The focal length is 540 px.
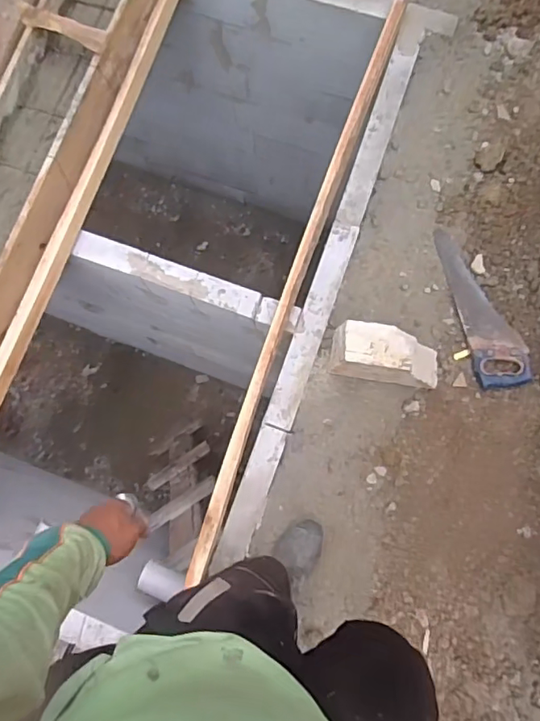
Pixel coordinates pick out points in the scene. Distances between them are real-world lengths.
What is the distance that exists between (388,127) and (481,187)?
0.304 meters

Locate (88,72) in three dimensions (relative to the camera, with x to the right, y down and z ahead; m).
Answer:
(-0.472, -0.748, 1.395)

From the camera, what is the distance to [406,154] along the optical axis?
1484 mm

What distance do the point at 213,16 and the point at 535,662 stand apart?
1.982m

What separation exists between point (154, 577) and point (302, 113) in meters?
1.665

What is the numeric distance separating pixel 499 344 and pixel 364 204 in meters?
0.508

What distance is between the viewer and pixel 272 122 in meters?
2.170

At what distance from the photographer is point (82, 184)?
56.21 inches

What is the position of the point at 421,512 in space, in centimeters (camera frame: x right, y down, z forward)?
(36.1, 36.3, 128.4)

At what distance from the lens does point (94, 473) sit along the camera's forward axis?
2679 millimetres

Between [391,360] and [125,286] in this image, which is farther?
[125,286]

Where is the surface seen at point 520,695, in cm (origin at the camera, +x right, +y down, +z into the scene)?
(55.3, 74.0, 118.7)

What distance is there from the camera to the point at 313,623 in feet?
4.121

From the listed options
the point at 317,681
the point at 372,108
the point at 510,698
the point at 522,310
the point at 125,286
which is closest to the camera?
the point at 317,681

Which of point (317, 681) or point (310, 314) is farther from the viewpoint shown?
point (310, 314)

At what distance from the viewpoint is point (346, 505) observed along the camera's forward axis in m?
1.315

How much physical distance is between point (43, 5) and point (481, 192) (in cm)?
126.9

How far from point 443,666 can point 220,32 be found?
1925mm

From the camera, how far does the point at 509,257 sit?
4.575 ft

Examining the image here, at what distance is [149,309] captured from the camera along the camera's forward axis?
218.0cm

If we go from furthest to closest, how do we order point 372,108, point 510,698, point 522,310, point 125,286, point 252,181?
point 252,181 > point 125,286 > point 372,108 > point 522,310 > point 510,698

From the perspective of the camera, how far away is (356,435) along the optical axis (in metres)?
1.350

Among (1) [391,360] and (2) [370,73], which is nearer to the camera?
(1) [391,360]
